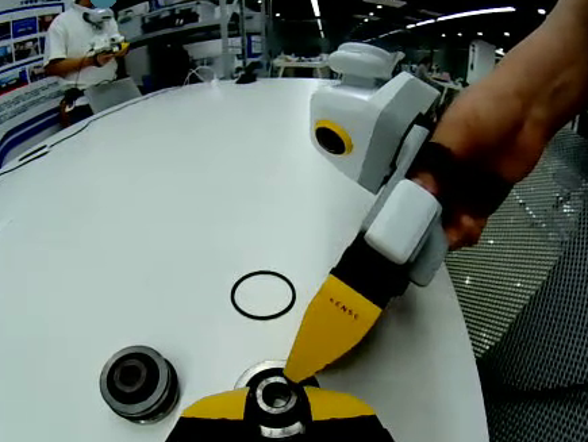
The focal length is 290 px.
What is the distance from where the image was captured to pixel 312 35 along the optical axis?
435.3 cm

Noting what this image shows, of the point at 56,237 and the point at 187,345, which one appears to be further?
the point at 56,237

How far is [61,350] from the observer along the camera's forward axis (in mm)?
134

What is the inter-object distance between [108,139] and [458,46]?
20.078ft

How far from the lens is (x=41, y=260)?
0.21 meters

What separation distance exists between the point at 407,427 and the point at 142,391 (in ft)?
0.45

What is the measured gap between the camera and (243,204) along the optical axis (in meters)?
0.29

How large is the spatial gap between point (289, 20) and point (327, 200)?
5299mm

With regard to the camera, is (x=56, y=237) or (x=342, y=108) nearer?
(x=342, y=108)

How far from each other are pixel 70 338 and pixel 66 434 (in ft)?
0.24

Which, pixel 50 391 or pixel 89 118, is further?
pixel 89 118

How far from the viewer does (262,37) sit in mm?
2965

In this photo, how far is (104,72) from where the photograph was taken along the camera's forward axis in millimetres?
1103

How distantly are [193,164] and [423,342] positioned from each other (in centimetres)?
35.9

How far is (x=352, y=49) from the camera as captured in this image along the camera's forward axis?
153mm

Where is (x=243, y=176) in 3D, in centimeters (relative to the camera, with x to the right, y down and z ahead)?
(-6.1, -5.6, 34.7)

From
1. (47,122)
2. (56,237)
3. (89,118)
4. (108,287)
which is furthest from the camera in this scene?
(47,122)

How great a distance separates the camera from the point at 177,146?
1.528 feet

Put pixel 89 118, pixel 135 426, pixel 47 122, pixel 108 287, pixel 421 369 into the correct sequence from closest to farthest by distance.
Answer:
1. pixel 135 426
2. pixel 421 369
3. pixel 108 287
4. pixel 89 118
5. pixel 47 122

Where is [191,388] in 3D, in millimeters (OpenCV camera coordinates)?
(-55, 90, 129)

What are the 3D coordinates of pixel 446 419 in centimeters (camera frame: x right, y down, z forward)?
(8.7, 10.4, 11.2)

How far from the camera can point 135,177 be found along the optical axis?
36.1cm

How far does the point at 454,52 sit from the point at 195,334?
20.485ft
